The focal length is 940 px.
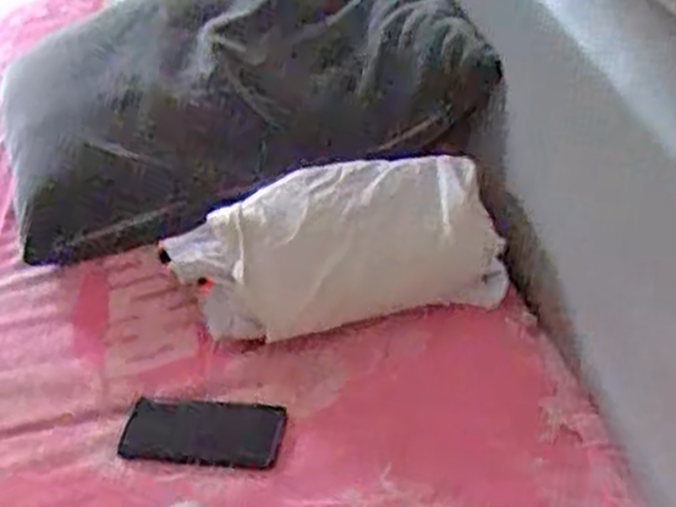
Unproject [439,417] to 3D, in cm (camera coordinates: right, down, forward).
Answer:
(10.0, 16.1, 92.7)

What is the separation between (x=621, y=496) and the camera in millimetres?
854

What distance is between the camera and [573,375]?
96.0cm

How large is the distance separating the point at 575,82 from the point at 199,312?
0.515m

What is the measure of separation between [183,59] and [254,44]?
0.112m

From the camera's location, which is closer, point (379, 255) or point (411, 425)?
point (411, 425)

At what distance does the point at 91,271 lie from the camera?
1094 millimetres

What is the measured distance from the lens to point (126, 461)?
3.014 feet

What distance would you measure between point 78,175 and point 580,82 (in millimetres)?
623

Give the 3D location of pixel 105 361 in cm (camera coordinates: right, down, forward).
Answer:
(-24.5, 11.3, 99.4)

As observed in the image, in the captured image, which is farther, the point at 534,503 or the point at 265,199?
the point at 265,199

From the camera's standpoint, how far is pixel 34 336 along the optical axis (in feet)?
3.422

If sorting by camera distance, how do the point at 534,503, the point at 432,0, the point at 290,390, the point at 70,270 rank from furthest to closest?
the point at 432,0 > the point at 70,270 > the point at 290,390 > the point at 534,503

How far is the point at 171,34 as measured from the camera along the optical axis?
1.252m

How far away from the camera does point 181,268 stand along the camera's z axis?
1.049 meters

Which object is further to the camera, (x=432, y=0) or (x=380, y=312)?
(x=432, y=0)

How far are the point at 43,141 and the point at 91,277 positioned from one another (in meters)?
0.223

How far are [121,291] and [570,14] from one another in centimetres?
59.6

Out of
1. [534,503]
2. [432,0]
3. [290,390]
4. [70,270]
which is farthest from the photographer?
[432,0]

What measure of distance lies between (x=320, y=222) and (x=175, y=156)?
0.253 metres

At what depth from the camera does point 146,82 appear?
1224mm

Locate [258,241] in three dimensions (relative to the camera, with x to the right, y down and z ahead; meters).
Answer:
(-0.086, -0.013, 1.013)

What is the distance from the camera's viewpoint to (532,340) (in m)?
0.994
